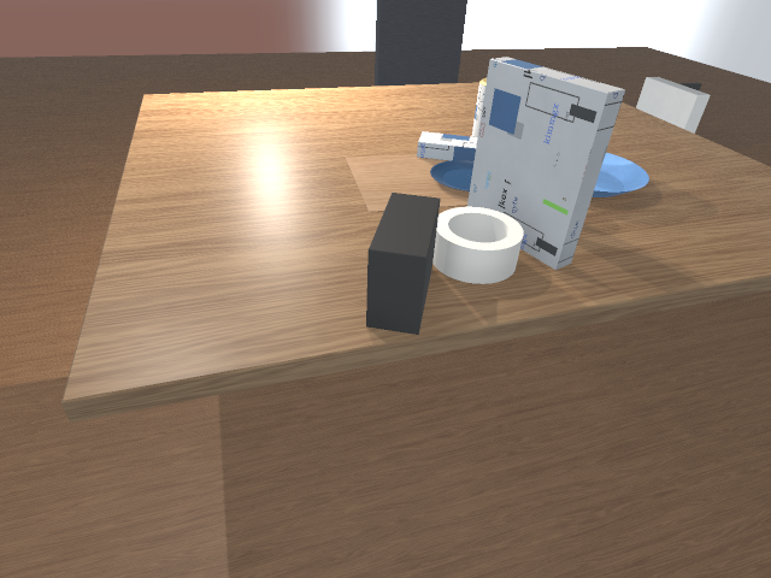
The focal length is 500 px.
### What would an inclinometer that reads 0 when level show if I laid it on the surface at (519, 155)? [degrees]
~90°

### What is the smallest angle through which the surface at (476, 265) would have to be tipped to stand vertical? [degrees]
~0°

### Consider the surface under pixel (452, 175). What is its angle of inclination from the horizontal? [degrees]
~2°

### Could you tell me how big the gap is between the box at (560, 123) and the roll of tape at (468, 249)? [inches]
~0.7 inches

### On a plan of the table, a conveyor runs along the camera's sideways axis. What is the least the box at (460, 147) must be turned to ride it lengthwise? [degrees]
~11°

